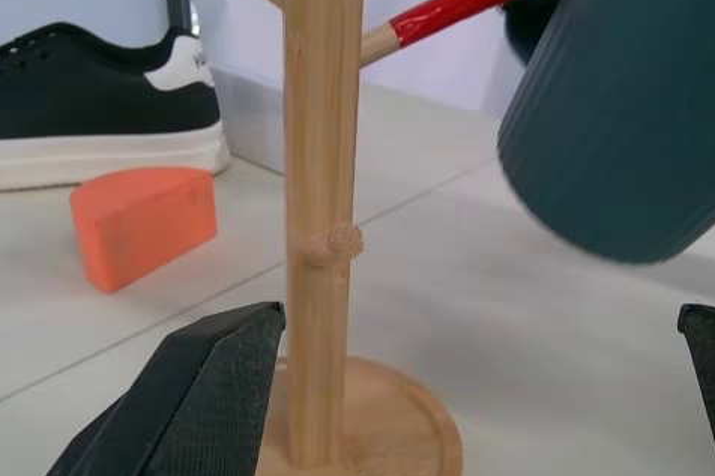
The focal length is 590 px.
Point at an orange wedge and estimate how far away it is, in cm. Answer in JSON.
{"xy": [141, 225], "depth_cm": 35.6}
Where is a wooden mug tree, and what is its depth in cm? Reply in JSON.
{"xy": [323, 219], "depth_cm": 18.2}
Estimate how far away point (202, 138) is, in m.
0.484
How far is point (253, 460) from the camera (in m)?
0.086
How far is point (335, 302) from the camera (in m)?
0.202
